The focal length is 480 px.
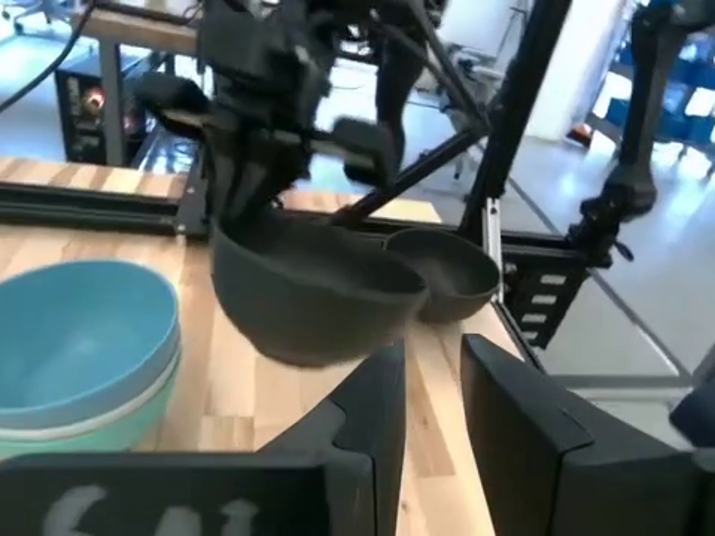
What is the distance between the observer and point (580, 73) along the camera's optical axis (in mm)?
4497

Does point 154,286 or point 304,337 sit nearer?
point 304,337

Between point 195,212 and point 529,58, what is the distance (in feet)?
1.57

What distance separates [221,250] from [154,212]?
442 mm

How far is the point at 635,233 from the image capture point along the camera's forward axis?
3299mm

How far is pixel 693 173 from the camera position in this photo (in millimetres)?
4948

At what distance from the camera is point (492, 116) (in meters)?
0.64

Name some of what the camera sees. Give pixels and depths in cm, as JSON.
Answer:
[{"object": "raised black bowl", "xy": [310, 298], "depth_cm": 26.1}]

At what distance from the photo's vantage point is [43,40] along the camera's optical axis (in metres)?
4.02

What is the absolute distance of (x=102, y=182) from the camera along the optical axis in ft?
2.41

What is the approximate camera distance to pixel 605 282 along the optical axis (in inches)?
101.53

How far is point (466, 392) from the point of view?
0.317 ft

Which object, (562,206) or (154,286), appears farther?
(562,206)

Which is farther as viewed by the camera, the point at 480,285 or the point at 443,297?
the point at 480,285

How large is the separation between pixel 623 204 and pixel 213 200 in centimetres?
66.1

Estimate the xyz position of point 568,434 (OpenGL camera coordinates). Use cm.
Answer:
(2.7, -2.1, -6.0)

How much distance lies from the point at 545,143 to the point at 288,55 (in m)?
4.94

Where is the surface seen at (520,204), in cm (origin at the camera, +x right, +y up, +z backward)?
(111.6, 43.2, -324.2)
